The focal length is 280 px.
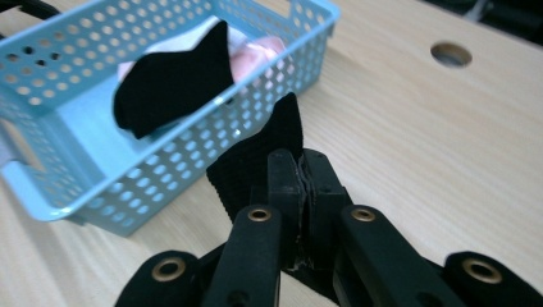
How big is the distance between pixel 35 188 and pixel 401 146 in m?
0.301

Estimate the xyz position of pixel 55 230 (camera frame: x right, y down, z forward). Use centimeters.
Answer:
(-19.0, 6.9, 24.4)

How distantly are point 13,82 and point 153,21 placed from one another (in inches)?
6.24

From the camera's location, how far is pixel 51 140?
29.1 cm

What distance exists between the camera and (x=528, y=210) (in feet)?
0.796

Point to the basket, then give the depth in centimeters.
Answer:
(167,173), 22.1 centimeters

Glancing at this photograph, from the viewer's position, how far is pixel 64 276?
0.224 m

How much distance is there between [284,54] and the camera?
0.233 m

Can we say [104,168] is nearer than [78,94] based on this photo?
Yes

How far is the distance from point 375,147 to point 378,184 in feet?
0.135

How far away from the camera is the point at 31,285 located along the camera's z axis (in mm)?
221

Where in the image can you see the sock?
(256,166)

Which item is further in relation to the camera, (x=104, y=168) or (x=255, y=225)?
(x=104, y=168)

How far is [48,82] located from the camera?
296mm

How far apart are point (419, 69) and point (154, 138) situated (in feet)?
1.047

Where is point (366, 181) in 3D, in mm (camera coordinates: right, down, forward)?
(90, 26, 262)

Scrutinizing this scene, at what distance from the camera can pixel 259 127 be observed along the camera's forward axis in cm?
29.1

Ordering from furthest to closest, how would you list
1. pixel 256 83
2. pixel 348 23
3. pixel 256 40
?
pixel 348 23, pixel 256 40, pixel 256 83

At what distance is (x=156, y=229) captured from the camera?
0.243m
